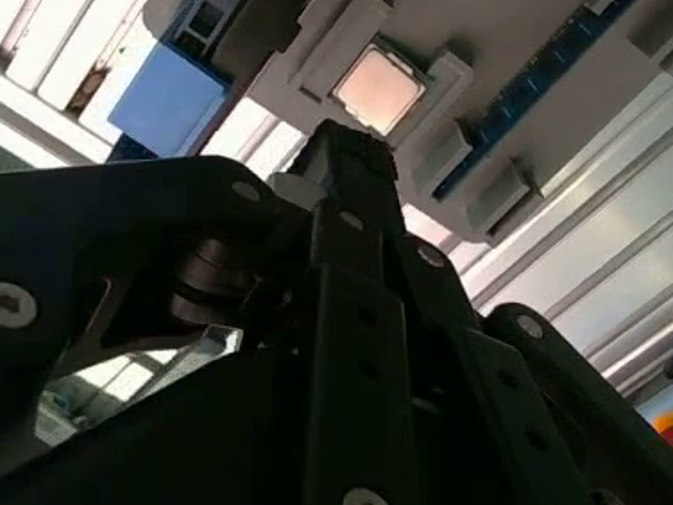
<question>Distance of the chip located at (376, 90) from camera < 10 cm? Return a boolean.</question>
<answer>False</answer>
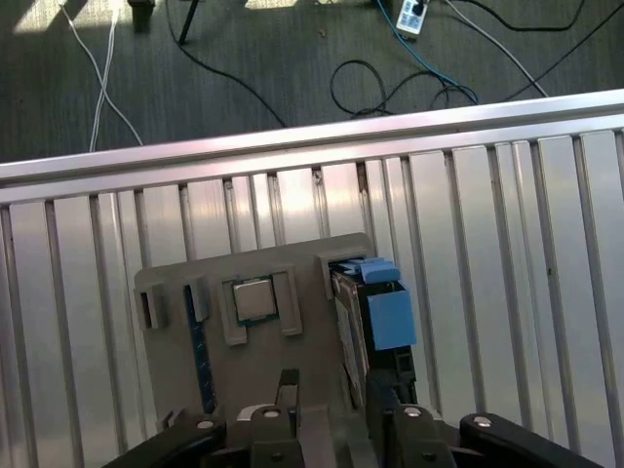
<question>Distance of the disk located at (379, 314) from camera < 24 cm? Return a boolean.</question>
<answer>True</answer>
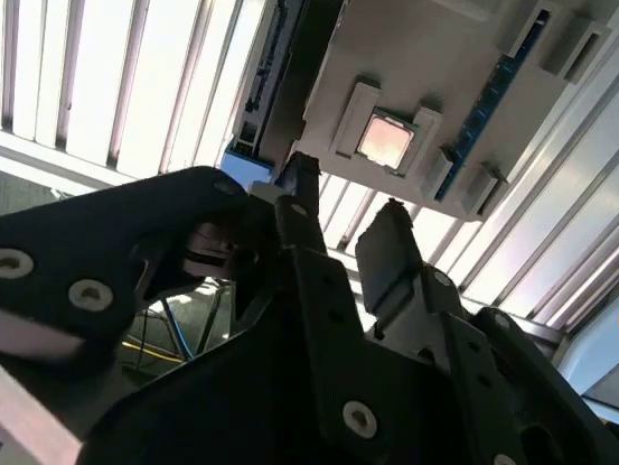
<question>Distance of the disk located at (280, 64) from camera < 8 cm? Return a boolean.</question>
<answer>False</answer>
